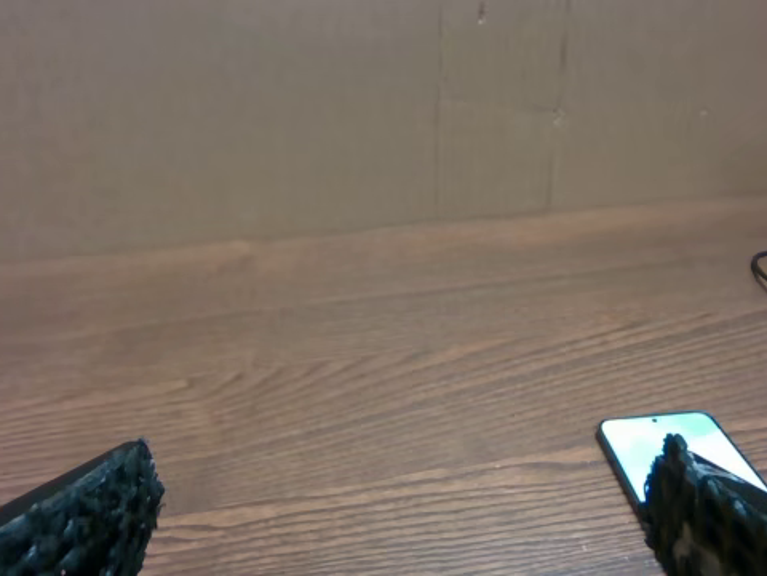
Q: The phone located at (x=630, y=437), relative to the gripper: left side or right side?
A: right
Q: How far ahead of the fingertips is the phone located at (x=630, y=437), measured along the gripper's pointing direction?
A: 17.4 centimeters
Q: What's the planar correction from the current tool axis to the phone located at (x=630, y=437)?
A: 13.3 centimeters right; 14.9 centimeters down
